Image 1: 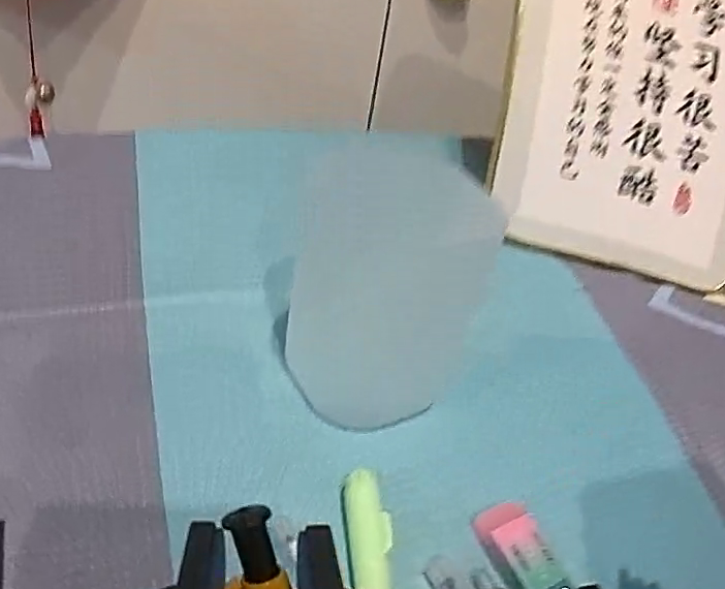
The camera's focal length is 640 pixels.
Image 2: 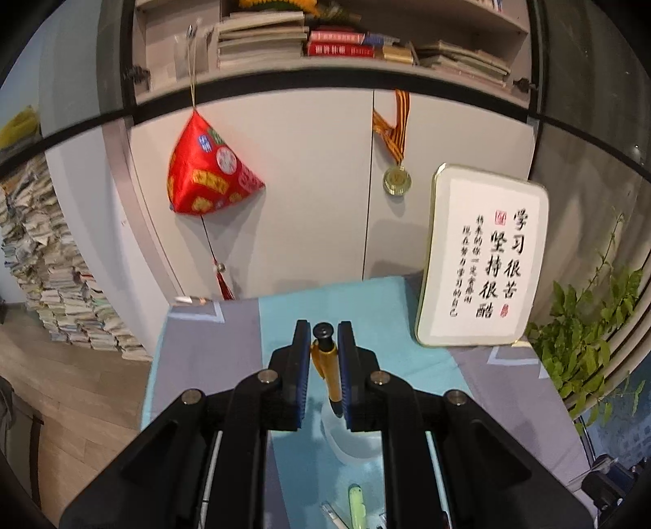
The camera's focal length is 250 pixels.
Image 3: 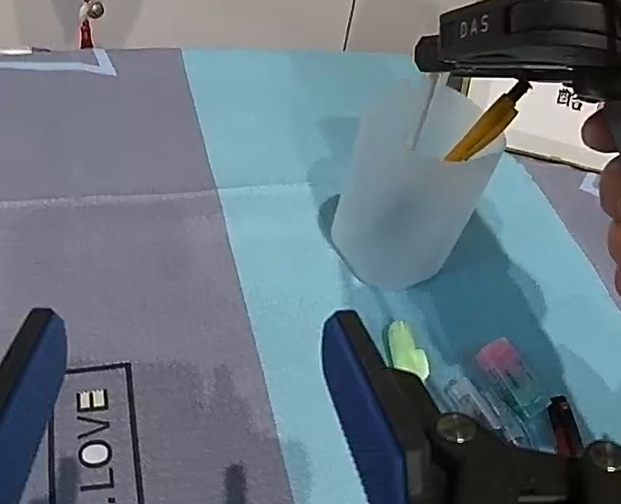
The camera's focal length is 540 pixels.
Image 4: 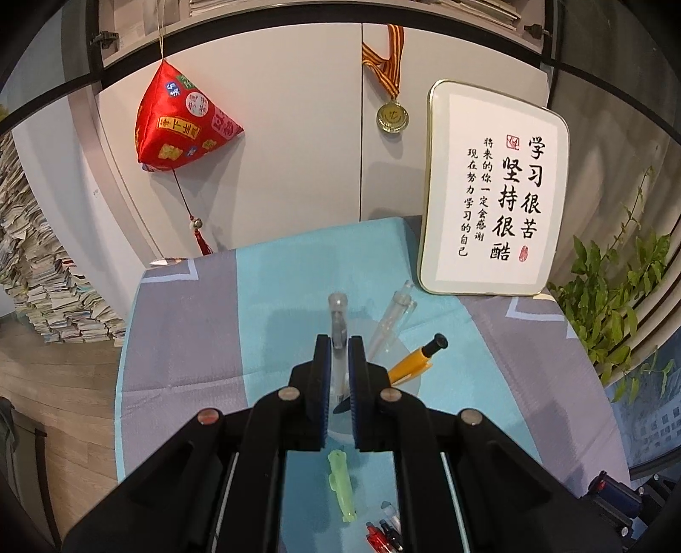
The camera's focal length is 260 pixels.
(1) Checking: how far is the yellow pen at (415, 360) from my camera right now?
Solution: 13.4 cm
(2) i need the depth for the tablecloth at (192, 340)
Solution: 25.6 cm
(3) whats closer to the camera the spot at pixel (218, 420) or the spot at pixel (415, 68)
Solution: the spot at pixel (218, 420)
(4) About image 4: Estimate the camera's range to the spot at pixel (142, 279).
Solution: 31.7 cm
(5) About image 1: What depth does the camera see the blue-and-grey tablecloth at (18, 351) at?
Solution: 25.6 cm
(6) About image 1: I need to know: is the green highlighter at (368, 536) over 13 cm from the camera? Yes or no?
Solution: yes
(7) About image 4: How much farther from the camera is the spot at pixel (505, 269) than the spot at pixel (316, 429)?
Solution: 20.3 cm
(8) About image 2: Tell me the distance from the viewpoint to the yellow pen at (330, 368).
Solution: 12.3 cm
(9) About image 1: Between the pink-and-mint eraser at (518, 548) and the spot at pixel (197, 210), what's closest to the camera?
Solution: the pink-and-mint eraser at (518, 548)
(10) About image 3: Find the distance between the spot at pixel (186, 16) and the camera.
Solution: 62.8 cm
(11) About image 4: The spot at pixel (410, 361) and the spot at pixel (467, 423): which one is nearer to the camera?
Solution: the spot at pixel (467, 423)
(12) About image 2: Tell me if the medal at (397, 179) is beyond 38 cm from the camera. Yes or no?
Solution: yes
